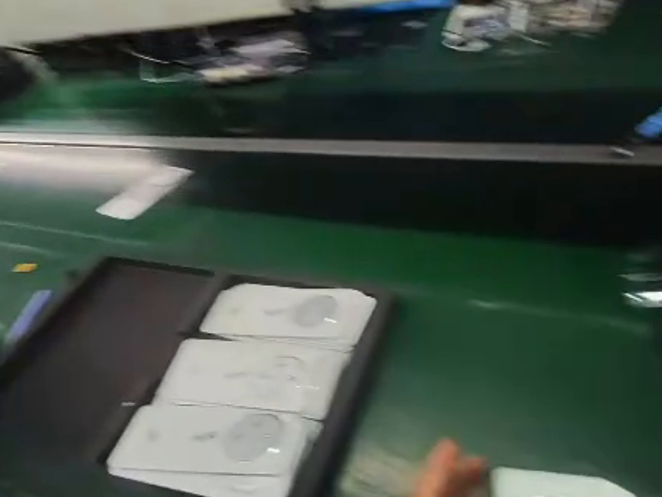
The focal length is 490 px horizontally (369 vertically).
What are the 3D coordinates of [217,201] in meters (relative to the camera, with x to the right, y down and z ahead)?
(-0.185, -0.102, 0.781)

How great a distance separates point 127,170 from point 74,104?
649 mm

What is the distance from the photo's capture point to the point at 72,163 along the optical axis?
991 millimetres

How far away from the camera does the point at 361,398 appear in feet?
1.52

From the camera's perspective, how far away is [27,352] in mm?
597

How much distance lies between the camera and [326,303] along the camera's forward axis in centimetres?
53.5

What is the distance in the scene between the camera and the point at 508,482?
1.111ft

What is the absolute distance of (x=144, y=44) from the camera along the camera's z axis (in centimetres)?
113.0

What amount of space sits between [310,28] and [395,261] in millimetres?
837

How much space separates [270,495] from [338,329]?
7.46 inches

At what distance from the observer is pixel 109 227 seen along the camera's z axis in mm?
787

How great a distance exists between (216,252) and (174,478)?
1.102 feet

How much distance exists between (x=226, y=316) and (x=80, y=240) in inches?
14.42

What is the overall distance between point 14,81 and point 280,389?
5.102ft

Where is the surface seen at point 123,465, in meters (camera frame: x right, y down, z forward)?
(-0.189, 0.258, 0.457)

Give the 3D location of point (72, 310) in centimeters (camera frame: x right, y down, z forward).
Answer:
(-34.1, 10.6, 63.9)

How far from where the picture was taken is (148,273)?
25.47 inches

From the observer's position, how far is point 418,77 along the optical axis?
107.9cm
